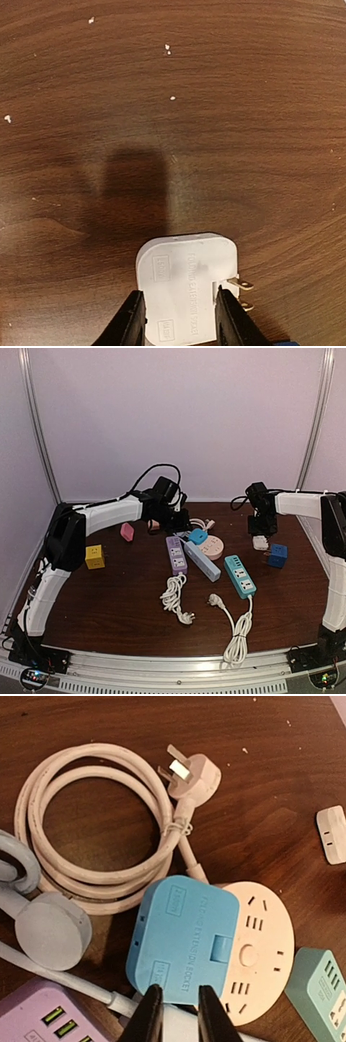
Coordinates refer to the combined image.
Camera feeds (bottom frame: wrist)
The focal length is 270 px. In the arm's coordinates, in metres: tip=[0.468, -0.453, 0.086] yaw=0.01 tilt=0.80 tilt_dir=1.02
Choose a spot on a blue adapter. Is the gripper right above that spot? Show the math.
Blue adapter: pixel (183, 941)
Spot straight below the gripper: (122, 965)
Gap right in the image ≈ 0.017 m
Gap up in the image ≈ 0.019 m
Image right, in the arm's axes = (cos(yaw), sin(yaw)) = (cos(0.01), sin(0.01)) = (1.000, 0.010)
Image up, in the arm's axes = (-sin(yaw), cos(yaw)) = (-0.010, 1.000)
Move = gap right × image right + gap up × image up = 0.017 × (1.000, 0.010) + 0.019 × (-0.010, 1.000) = (0.017, 0.019) m
Goal = tip + move = (0.468, -0.453) + (0.017, 0.019) = (0.485, -0.434) m
Length of the move = √(0.017² + 0.019²) = 0.025 m
Lined up (within 0.02 m)? 0.025 ≥ 0.02, so no
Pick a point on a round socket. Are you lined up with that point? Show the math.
Round socket: pixel (268, 949)
Spot straight below the gripper: (122, 965)
Gap right in the image ≈ 0.096 m
Gap up in the image ≈ 0.007 m
Image right, in the arm's axes = (cos(yaw), sin(yaw)) = (cos(0.01), sin(0.01)) = (1.000, 0.010)
Image up, in the arm's axes = (-sin(yaw), cos(yaw)) = (-0.010, 1.000)
Move = gap right × image right + gap up × image up = 0.096 × (1.000, 0.010) + 0.007 × (-0.010, 1.000) = (0.096, 0.008) m
Goal = tip + move = (0.468, -0.453) + (0.096, 0.008) = (0.564, -0.445) m
Length of the move = √(0.096² + 0.008²) = 0.096 m
Lined up (within 0.02 m)? 0.096 ≥ 0.02, so no
